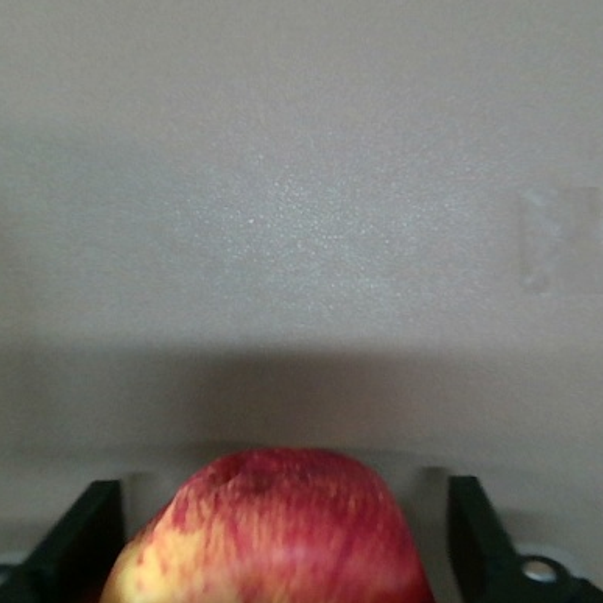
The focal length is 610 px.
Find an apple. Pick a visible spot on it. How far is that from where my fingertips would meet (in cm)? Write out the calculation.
Where the fingertips would meet: pixel (287, 496), depth: about 16.4 cm
Apple: pixel (281, 541), depth: about 11.2 cm
Ahead = object depth - fingertip depth = 11.2 - 16.4 = -5.2 cm
Right of the fingertips: about 0.2 cm
Down from the fingertips: about -1.2 cm
Distance = sqrt(ahead^2 + right^2 + down^2) = sqrt((-5.2)^2 + 0.2^2 + (-1.2)^2) = 5.3 cm
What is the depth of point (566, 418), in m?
0.16
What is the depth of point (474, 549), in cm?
12.3
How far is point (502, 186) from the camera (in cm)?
16.3
